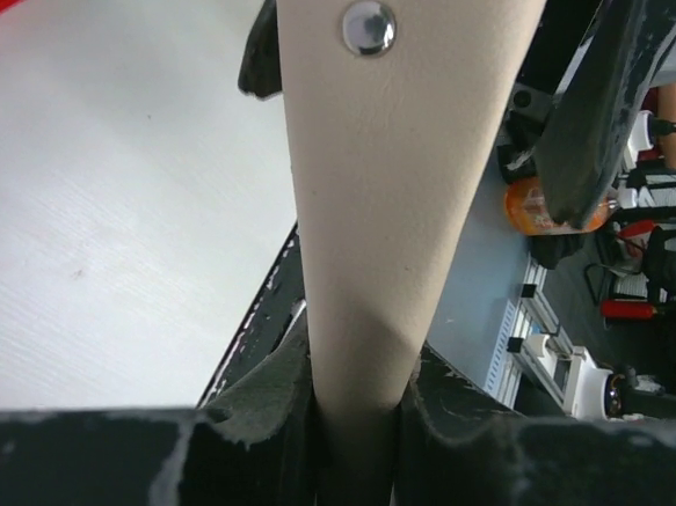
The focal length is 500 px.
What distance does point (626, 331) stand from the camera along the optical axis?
4489 mm

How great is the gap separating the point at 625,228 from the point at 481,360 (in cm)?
398.5

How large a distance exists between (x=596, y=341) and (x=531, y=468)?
4.532 metres

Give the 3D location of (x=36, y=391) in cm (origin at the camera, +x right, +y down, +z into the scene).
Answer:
(-20.3, 9.4, 34.6)

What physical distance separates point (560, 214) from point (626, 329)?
5148mm

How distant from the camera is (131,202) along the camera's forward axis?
1.298 feet

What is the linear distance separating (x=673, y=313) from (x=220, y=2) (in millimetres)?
4288

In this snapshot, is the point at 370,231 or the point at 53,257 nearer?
the point at 370,231

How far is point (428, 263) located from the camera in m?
0.073

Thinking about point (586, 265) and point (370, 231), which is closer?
point (370, 231)

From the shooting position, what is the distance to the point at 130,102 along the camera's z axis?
397mm

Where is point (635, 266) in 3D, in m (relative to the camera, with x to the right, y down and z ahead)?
(2.444, 0.114, 3.973)

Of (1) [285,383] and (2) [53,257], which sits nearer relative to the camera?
(1) [285,383]

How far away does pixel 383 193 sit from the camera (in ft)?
0.223

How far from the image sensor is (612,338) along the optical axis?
4.301m

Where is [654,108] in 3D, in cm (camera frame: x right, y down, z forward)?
(90.8, -41.6, 138.1)

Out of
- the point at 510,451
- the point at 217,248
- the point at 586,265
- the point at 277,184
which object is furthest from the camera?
the point at 586,265

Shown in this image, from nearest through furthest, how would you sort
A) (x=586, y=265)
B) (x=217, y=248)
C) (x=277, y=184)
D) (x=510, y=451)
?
(x=510, y=451) < (x=217, y=248) < (x=277, y=184) < (x=586, y=265)

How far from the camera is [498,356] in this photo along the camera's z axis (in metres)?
0.843

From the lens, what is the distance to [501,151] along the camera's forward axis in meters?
0.852

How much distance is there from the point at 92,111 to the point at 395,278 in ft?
1.222

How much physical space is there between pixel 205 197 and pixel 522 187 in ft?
1.965

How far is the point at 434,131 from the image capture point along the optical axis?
6.4 centimetres
